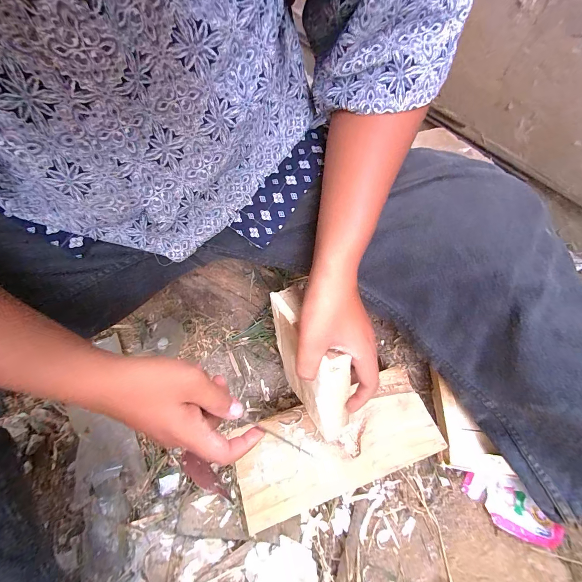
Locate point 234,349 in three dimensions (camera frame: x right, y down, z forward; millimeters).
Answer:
(-96, 100, 518)

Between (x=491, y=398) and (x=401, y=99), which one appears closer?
(x=401, y=99)

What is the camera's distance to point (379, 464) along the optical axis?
0.382 meters

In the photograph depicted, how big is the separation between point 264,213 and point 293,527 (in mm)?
413

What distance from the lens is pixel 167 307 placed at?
0.567 m

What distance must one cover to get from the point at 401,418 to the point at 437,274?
0.680ft

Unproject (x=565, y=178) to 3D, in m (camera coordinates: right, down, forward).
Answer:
(0.449, -0.185, 0.496)

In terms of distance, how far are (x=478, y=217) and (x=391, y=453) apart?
301 millimetres

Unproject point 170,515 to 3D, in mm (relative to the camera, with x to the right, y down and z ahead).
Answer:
(-167, 312, 420)

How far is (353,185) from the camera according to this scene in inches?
10.99

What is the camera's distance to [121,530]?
0.391 metres

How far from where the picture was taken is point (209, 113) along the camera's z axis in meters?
0.230

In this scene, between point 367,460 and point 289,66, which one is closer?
point 289,66

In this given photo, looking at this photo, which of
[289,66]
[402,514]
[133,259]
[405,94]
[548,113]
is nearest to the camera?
[405,94]

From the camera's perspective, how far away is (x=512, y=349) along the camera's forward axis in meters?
0.330

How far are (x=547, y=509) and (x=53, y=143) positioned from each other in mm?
609

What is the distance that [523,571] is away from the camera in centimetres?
35.7

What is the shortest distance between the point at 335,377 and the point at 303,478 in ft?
0.554

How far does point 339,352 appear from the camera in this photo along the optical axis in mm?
294

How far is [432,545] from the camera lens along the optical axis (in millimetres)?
382

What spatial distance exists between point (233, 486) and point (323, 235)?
0.372 meters

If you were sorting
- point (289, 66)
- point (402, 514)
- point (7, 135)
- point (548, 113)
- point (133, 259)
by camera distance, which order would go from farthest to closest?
point (548, 113)
point (402, 514)
point (133, 259)
point (289, 66)
point (7, 135)

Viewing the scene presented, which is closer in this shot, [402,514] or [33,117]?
[33,117]
